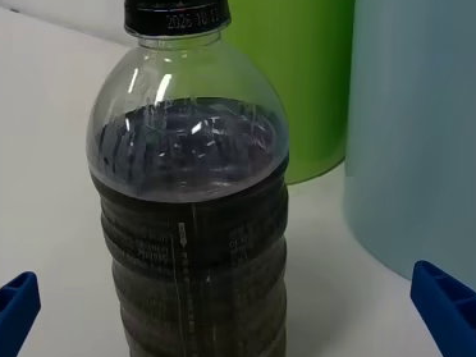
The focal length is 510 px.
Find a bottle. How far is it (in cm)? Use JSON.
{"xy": [190, 198], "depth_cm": 14.5}
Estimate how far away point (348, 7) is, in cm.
29.7
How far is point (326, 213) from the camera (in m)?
0.324
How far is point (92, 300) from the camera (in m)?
0.270
